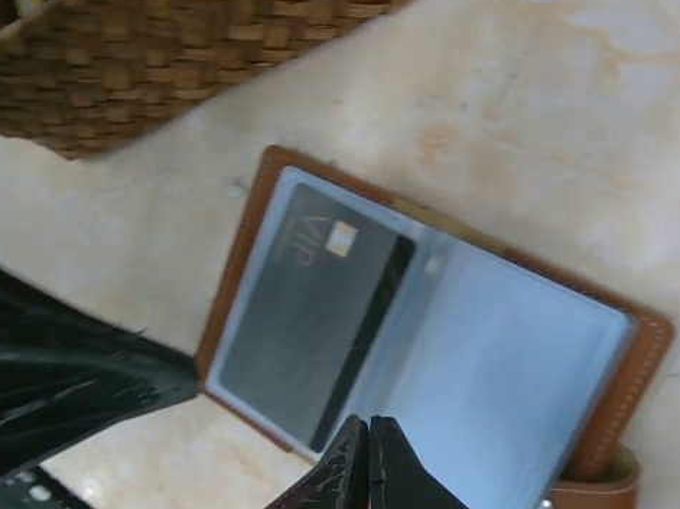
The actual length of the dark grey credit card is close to 8.3 cm.
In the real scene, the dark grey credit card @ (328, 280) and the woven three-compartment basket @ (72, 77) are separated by 11.2 cm, point to point.
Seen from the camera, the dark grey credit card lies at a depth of 22.3 cm.
